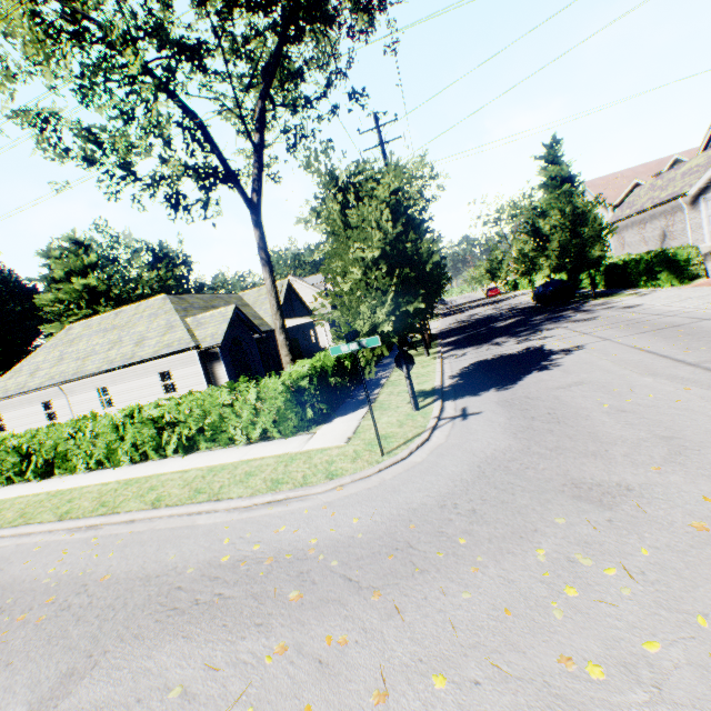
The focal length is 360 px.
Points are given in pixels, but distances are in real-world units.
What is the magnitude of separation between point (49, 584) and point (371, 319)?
24.2ft

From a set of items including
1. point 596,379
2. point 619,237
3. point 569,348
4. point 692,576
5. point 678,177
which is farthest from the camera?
point 619,237

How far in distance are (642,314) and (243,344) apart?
22.1m

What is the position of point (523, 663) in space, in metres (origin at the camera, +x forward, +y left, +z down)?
(2.67, -1.27, 2.32)

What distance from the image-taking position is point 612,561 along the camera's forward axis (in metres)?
3.35

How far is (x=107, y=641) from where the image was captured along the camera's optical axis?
159 inches

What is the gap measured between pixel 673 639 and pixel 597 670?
0.63m

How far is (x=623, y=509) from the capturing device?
13.0 feet

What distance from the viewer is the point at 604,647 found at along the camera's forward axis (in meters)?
2.64

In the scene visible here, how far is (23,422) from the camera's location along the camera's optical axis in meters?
25.0

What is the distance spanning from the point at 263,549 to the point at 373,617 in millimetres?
2176

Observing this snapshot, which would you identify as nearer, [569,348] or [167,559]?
[167,559]

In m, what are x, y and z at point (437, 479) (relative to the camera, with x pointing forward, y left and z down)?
(5.65, -1.30, 1.97)

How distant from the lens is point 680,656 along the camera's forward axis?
8.09 feet

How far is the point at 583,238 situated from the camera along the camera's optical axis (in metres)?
20.5

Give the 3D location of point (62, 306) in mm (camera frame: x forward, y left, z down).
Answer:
(49406, 40683, -6871)

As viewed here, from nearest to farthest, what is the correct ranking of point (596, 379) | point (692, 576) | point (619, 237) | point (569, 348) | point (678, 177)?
1. point (692, 576)
2. point (596, 379)
3. point (569, 348)
4. point (678, 177)
5. point (619, 237)

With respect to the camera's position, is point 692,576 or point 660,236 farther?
point 660,236

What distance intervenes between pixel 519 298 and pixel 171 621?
139 feet

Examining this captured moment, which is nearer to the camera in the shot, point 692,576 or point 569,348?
point 692,576

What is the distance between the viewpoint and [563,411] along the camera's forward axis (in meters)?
6.97

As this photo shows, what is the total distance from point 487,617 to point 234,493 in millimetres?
5173

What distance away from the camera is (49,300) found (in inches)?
1983
